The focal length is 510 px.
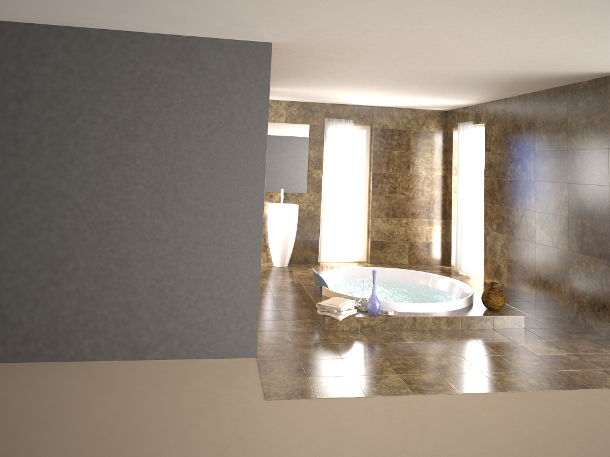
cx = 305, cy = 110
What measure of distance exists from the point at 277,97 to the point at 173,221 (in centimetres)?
402

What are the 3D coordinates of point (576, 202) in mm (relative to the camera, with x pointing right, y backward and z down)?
(2841, -5379, 966)

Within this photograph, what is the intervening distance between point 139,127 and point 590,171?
4.38 metres

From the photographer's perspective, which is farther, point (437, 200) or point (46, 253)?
point (437, 200)

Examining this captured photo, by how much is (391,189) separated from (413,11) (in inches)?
213

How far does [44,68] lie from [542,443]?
412cm

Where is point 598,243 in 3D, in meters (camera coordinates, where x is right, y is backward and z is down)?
(2.88, -5.04, 1.31)

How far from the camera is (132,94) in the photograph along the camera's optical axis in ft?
13.2

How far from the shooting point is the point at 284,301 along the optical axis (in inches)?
222

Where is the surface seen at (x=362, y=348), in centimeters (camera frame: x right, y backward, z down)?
(48, -429, 199)

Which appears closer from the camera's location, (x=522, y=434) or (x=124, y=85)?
(x=522, y=434)

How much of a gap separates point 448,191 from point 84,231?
6.01 meters

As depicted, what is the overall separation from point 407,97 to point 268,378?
14.6ft

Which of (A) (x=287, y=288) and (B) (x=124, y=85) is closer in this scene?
(B) (x=124, y=85)

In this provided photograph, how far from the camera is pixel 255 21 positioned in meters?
3.65

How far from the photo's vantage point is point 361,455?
270cm

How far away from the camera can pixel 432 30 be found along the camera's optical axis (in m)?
3.67

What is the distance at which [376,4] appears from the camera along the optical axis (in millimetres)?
3148

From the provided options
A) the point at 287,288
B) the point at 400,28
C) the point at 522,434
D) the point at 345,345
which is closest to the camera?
the point at 522,434

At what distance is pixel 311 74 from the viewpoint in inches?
222

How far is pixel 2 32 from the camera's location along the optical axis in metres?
3.91

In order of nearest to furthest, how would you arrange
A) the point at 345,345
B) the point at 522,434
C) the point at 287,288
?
the point at 522,434 < the point at 345,345 < the point at 287,288

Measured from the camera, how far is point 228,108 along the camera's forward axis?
4.14 m
